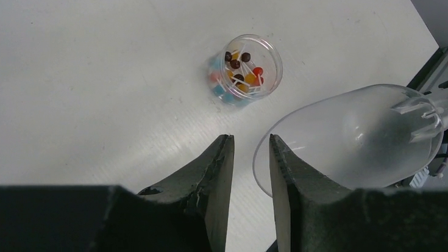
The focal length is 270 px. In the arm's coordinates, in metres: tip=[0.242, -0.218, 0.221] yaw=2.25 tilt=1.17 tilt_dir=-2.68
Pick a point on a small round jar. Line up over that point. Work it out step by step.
Small round jar: at (245, 68)
Spot straight below the gripper: (175, 157)
Gap right in the picture ≈ 0.085 m
Gap up in the picture ≈ 0.127 m
Picture right, in the arm's axes = (cos(yaw), sin(yaw)) = (cos(2.25), sin(2.25)) = (-0.628, 0.778)
Picture up, in the arm's axes = (-sin(yaw), cos(yaw)) = (-0.778, -0.628)
Move = gap right * picture right + gap up * picture up = 0.085 * (-0.628, 0.778) + 0.127 * (-0.778, -0.628) = (-0.152, -0.014) m
Goal = tip + move = (0.242, -0.218) + (-0.152, -0.014) = (0.090, -0.232) m
Length of the move = sqrt((-0.152)^2 + (-0.014)^2) = 0.153 m
Lined up already (within 0.02 m)? 0.153 >= 0.02, so no
